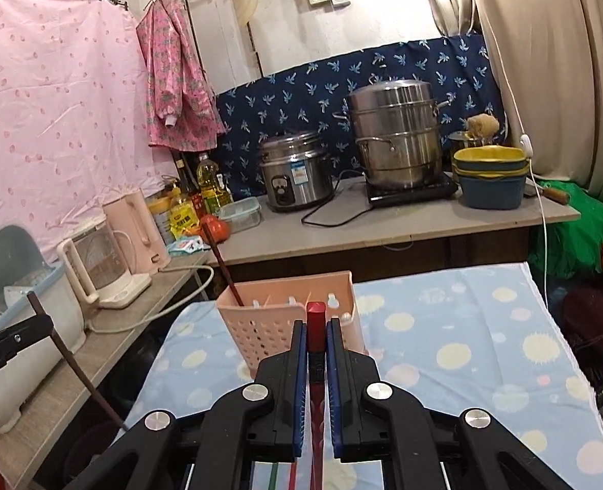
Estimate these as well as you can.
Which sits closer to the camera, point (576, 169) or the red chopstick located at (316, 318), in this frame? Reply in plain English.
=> Of point (576, 169) and the red chopstick located at (316, 318), the camera is closer to the red chopstick located at (316, 318).
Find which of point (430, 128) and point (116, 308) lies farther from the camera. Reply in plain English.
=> Depth comparison of point (430, 128) and point (116, 308): the farther is point (430, 128).
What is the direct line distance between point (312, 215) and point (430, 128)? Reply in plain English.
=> Point (312, 215) and point (430, 128) are 470 mm apart.
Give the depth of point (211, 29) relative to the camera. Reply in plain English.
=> Looking through the camera, point (211, 29) is about 1217 mm away.
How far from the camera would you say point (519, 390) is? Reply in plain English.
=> The image puts point (519, 390) at a depth of 300 mm.
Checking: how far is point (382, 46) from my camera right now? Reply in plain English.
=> The estimated depth of point (382, 46) from the camera is 1039 mm.
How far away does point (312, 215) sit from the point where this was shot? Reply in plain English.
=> Seen from the camera, point (312, 215) lies at a depth of 1044 mm.
